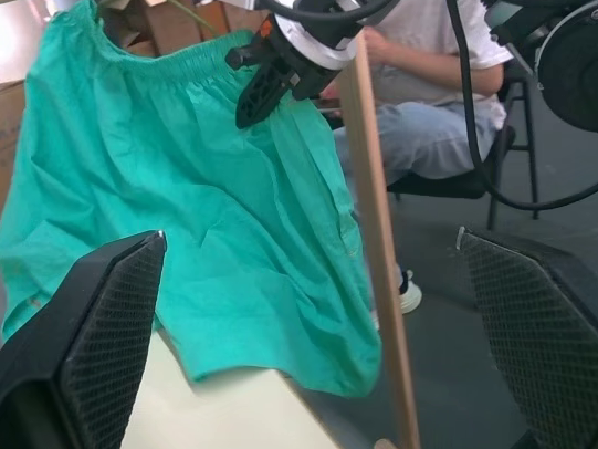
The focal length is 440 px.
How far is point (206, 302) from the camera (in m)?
0.35
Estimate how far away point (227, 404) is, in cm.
29.4
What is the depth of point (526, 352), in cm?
8.0
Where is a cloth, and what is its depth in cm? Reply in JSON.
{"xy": [132, 147], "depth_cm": 38.4}
